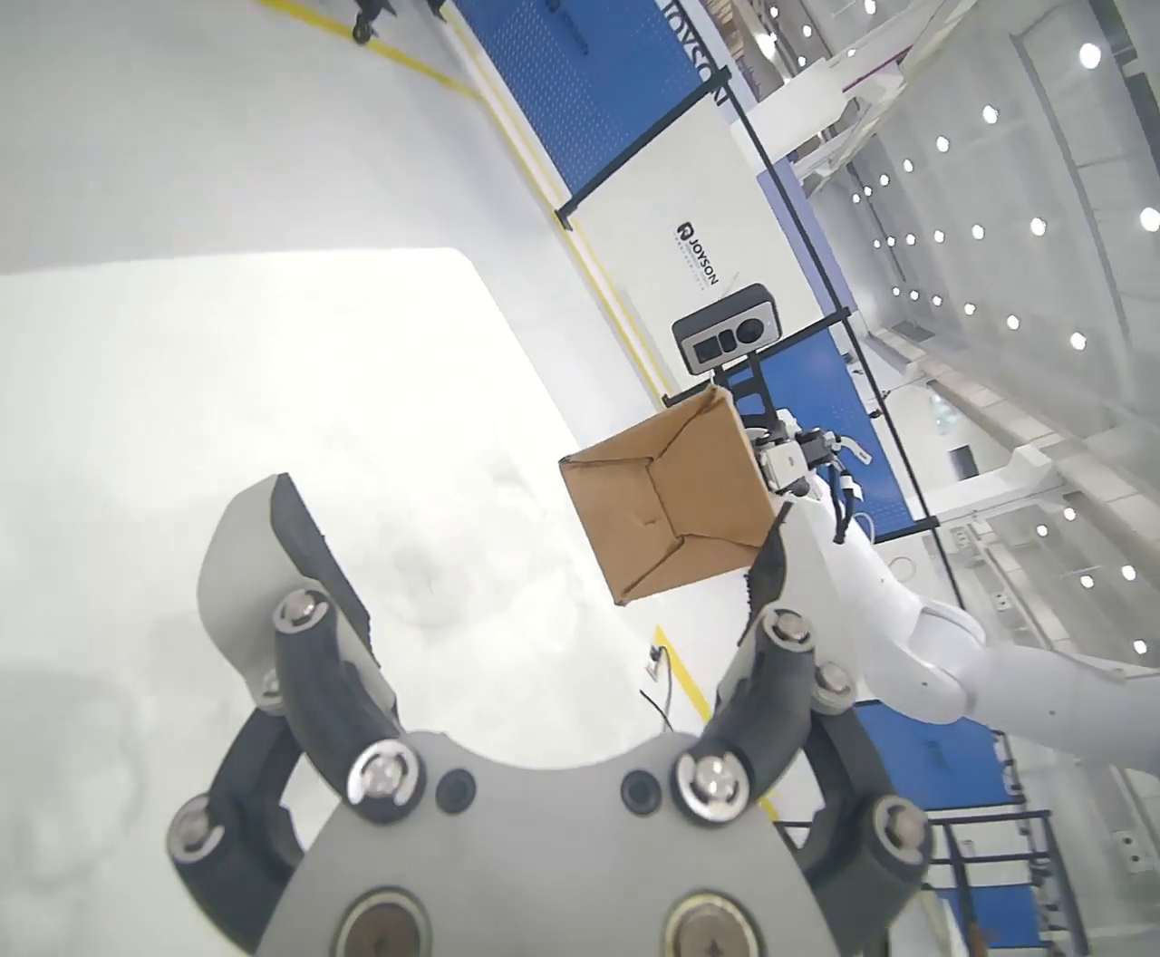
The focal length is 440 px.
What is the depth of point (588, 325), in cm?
254.5
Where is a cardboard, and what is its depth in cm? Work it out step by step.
Pixel: (674, 503)
Endpoints: (587, 535), (756, 465)
Size in pixels = sqrt((756 - 587)^2 + (535 - 465)^2) = 183 px
True size: about 8.4 cm
Distance from the camera = focal length * true size / size in pixels = 440 * 8.4 / 183 = 20.2 cm
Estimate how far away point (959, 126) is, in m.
4.453
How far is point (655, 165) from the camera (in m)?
2.515
